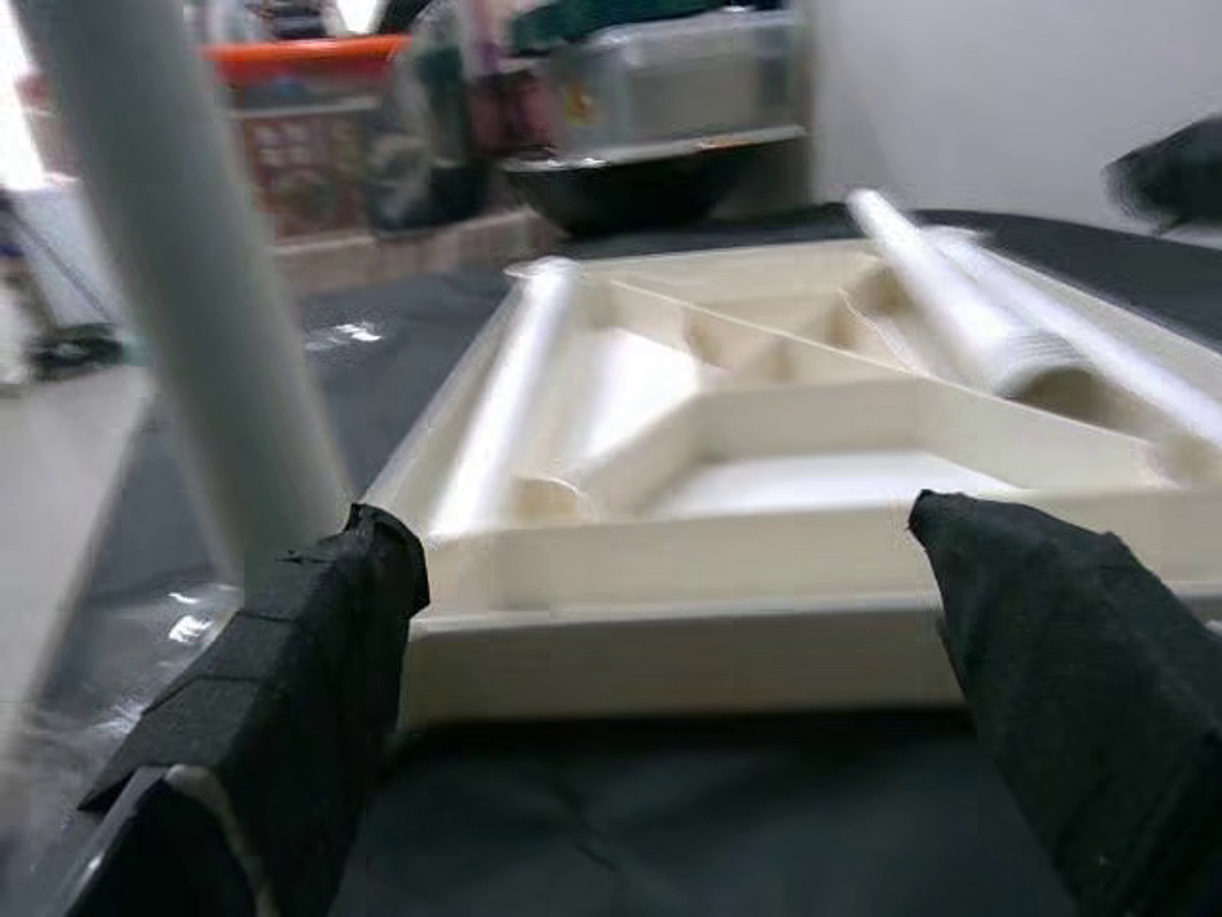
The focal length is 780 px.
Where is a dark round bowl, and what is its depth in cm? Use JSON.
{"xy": [587, 195], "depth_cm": 85.0}
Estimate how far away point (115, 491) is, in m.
0.367
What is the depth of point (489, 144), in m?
1.016
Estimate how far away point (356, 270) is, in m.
0.982
